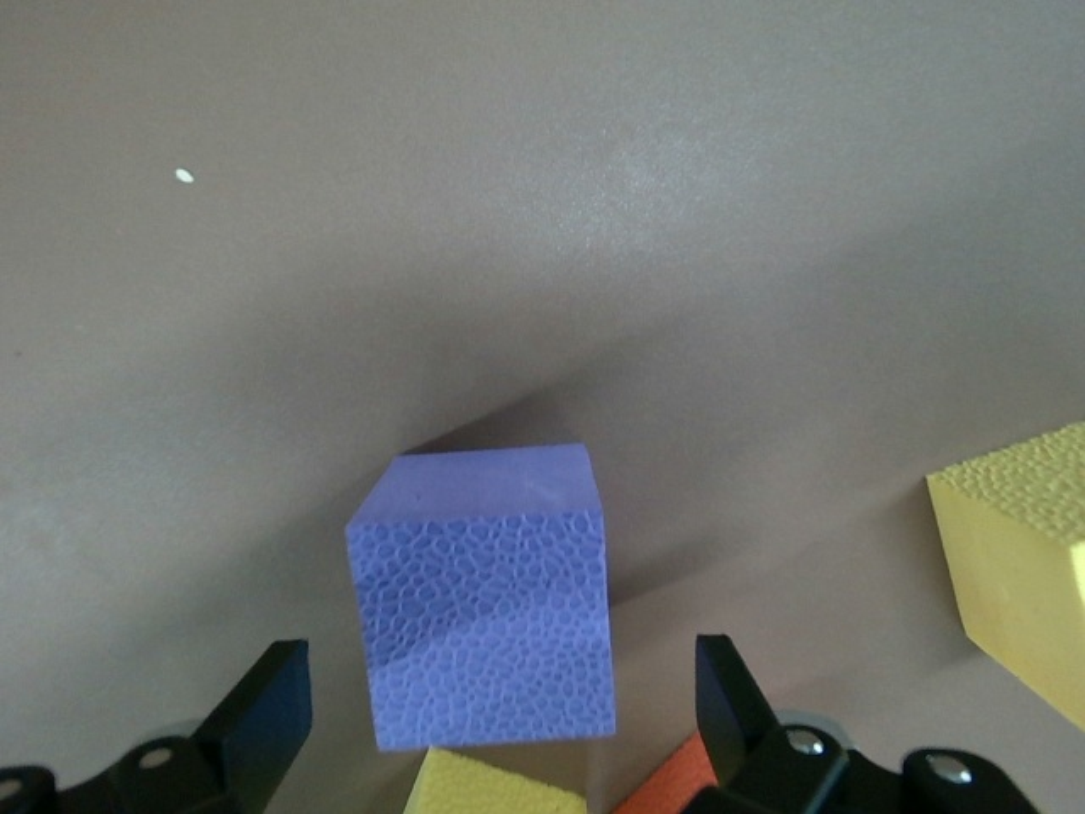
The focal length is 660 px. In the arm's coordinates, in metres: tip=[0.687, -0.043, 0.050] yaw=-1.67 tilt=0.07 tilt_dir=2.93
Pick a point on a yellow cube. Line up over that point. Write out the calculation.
Yellow cube: pixel (453, 784)
Spot straight below the gripper: (503, 648)
Offset right in the picture ~ -0.022 m
Offset up in the picture ~ -0.076 m
Picture right, in the arm's axes = (cos(yaw), sin(yaw)) = (cos(-1.67), sin(-1.67)) = (-0.099, -0.995)
Picture up, in the arm's axes = (-sin(yaw), cos(yaw)) = (0.995, -0.099)
Move = offset right * picture right + offset up * picture up = -0.022 * (-0.099, -0.995) + (-0.076) * (0.995, -0.099) = (-0.073, 0.029) m
Goal = tip + move = (0.687, -0.043) + (-0.073, 0.029) = (0.614, -0.014) m
Length of the move = sqrt((-0.073)**2 + 0.029**2) = 0.079 m
Lined up already (within 0.02 m)? 0.079 >= 0.02, so no
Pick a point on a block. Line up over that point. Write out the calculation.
Block: pixel (477, 550)
Spot straight below the gripper: (503, 648)
Offset right in the picture ~ -0.006 m
Offset up in the picture ~ 0.028 m
Picture right, in the arm's axes = (cos(yaw), sin(yaw)) = (cos(-1.67), sin(-1.67)) = (-0.099, -0.995)
Picture up, in the arm's axes = (-sin(yaw), cos(yaw)) = (0.995, -0.099)
Move = offset right * picture right + offset up * picture up = -0.006 * (-0.099, -0.995) + 0.028 * (0.995, -0.099) = (0.028, 0.003) m
Goal = tip + move = (0.687, -0.043) + (0.028, 0.003) = (0.715, -0.040) m
Length of the move = sqrt(0.028**2 + 0.003**2) = 0.028 m
Lined up already (within 0.02 m)? 0.028 >= 0.02, so no
